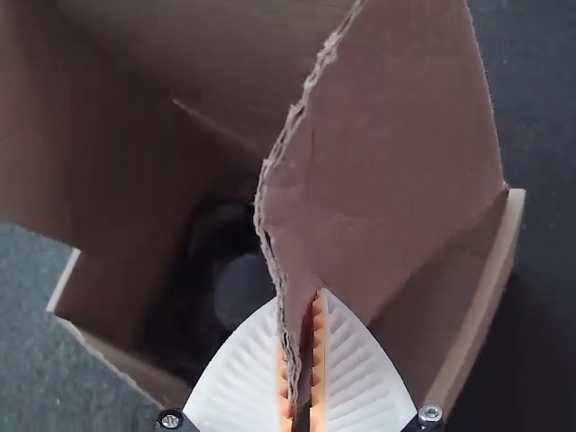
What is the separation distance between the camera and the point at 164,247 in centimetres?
26.6

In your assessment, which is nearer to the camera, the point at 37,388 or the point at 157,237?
the point at 157,237

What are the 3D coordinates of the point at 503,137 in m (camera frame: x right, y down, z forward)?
(0.123, -0.053, 0.264)

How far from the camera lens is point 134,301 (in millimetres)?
258

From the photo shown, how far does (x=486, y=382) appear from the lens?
213 mm

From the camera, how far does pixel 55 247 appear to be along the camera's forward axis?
0.361 meters

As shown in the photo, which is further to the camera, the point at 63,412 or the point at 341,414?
the point at 63,412

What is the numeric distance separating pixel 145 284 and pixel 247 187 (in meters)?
0.084

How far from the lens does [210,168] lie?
276 millimetres

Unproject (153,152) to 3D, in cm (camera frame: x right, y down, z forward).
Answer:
(-7.2, -3.8, 24.3)

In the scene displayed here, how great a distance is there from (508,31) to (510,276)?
182 mm

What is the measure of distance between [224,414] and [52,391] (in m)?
0.274

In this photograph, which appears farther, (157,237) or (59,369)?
(59,369)

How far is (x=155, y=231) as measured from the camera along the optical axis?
0.260 metres

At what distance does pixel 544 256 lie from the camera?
227 millimetres

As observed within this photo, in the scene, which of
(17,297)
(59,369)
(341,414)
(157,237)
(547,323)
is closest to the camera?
(341,414)

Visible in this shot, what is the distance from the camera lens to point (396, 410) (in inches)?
3.78

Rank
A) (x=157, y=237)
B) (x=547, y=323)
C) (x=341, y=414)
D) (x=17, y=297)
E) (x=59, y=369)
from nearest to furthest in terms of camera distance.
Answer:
(x=341, y=414) → (x=547, y=323) → (x=157, y=237) → (x=59, y=369) → (x=17, y=297)

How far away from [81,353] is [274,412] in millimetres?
258

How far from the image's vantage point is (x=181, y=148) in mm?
256

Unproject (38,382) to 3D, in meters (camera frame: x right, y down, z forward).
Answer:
(-0.195, 0.119, 0.310)

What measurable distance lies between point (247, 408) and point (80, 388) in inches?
9.82

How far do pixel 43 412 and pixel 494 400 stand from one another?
302 mm
